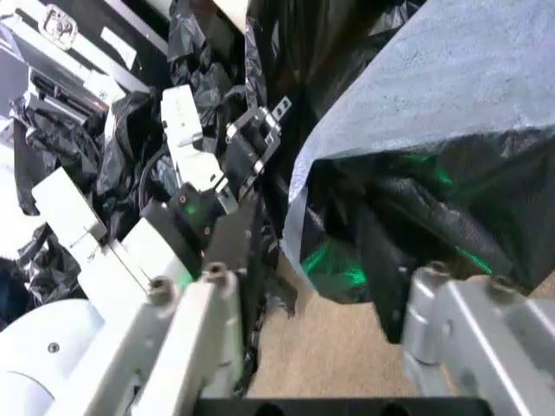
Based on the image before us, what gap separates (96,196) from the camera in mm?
823

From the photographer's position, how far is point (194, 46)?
0.688m

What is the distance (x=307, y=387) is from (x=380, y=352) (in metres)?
0.176

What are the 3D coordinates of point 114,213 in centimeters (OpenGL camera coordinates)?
(-47.2, -1.0, -82.7)

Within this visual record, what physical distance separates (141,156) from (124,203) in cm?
11.6

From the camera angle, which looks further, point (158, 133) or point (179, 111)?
point (158, 133)

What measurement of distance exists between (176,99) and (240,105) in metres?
0.456

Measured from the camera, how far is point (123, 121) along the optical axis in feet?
2.600

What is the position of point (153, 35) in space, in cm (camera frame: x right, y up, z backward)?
(-44.2, 47.4, -101.6)

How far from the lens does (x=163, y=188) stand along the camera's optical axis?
2.660 feet

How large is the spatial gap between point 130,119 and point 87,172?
193 mm

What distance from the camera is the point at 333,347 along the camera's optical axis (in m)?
0.575

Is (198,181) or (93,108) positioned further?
(93,108)

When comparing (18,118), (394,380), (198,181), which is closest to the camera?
(198,181)

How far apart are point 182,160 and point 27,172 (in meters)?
0.893

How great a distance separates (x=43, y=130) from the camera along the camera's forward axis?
31.97 inches

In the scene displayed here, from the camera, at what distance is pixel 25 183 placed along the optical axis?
0.848 meters

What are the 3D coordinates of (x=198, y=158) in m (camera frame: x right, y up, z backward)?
(-0.068, 0.034, -0.250)

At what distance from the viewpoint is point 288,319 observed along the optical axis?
2.276 ft

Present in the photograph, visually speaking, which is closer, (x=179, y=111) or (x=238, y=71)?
(x=179, y=111)

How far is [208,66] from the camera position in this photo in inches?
26.77

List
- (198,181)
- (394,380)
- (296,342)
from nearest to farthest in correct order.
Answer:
1. (198,181)
2. (394,380)
3. (296,342)

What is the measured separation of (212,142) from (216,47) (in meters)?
0.171
